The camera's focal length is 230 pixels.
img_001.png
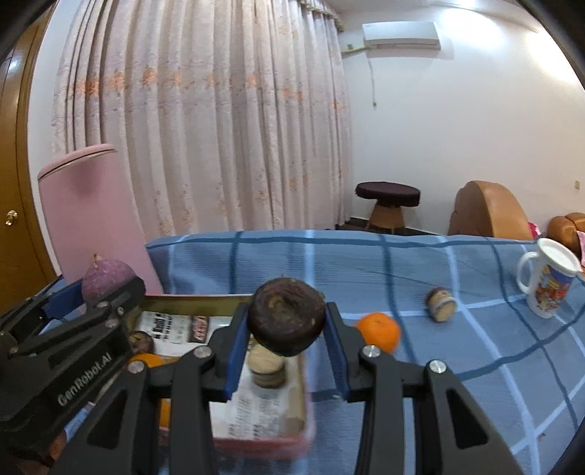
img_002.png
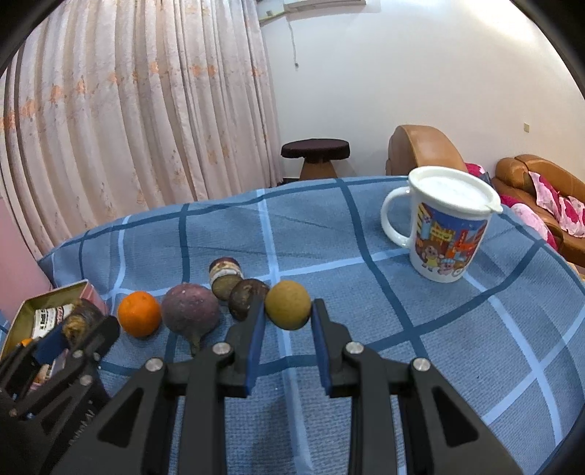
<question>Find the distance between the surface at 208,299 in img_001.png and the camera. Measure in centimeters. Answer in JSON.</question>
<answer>{"result_cm": 23}</answer>
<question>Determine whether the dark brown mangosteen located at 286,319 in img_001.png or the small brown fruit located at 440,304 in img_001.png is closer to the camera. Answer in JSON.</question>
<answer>{"result": "dark brown mangosteen"}</answer>
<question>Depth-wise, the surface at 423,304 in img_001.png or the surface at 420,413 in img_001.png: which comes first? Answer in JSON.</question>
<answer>{"result": "surface at 420,413 in img_001.png"}</answer>
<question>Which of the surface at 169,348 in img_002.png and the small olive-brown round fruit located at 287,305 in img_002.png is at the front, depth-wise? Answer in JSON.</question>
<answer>{"result": "small olive-brown round fruit located at 287,305 in img_002.png"}</answer>
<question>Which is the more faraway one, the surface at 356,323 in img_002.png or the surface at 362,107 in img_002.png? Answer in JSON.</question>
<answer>{"result": "surface at 362,107 in img_002.png"}</answer>
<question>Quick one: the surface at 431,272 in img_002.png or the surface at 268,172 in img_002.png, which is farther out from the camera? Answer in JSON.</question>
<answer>{"result": "surface at 268,172 in img_002.png"}</answer>
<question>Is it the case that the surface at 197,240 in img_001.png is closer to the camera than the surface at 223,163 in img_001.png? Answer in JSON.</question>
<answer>{"result": true}</answer>
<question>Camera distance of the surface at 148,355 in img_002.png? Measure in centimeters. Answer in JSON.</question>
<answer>{"result_cm": 16}</answer>
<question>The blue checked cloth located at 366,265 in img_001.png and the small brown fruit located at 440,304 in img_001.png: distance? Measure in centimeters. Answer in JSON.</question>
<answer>{"result_cm": 11}</answer>
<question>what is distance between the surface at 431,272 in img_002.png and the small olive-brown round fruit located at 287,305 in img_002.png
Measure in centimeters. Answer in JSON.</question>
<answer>{"result_cm": 17}</answer>
